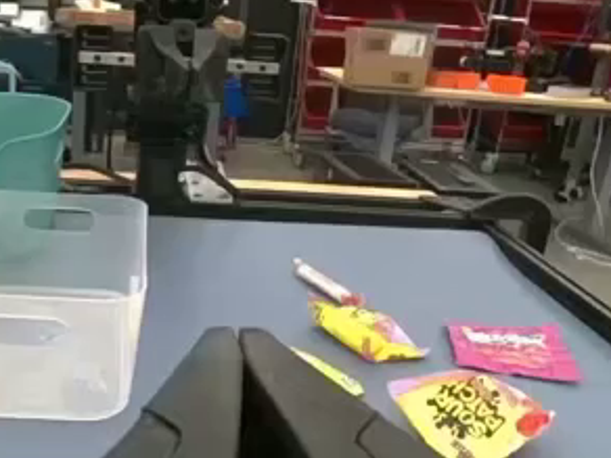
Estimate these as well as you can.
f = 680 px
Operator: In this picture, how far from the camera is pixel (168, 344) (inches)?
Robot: Approximately 18.8 inches.
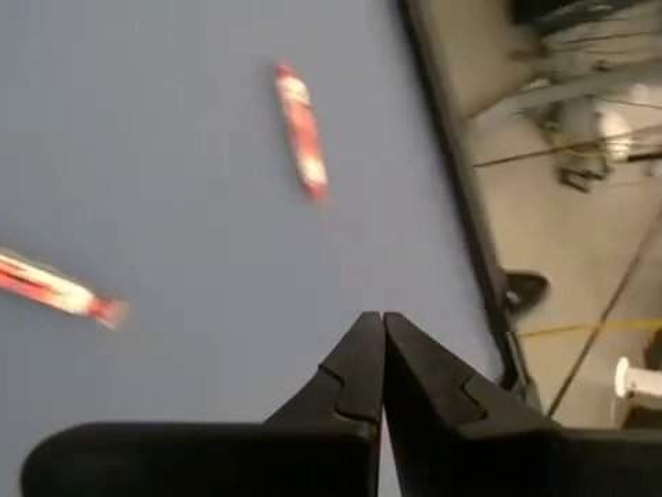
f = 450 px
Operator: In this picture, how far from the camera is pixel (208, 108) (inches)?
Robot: Approximately 9.7 inches.
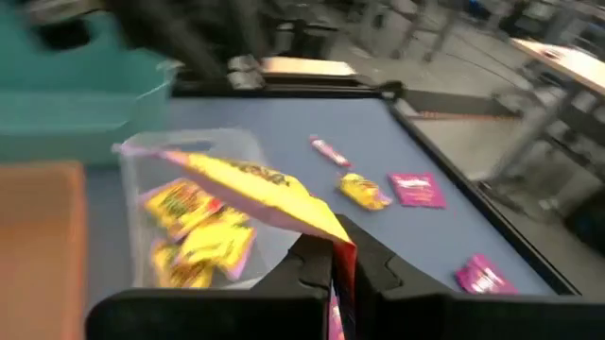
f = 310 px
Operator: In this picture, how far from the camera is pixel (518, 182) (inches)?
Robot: Approximately 89.8 inches.
